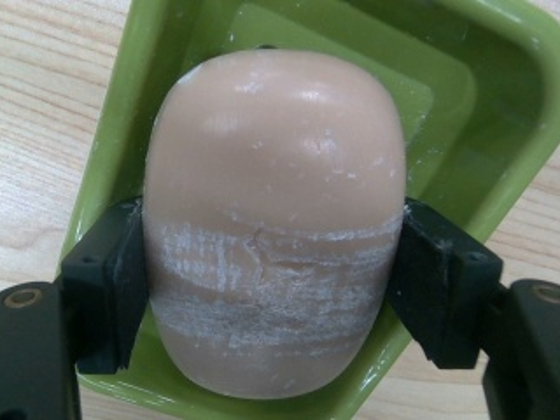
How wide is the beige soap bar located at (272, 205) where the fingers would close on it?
roughly 5.2 cm

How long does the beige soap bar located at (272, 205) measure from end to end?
It comes to about 7.4 cm.

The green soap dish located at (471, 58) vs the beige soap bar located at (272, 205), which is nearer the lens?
Looks like the beige soap bar.

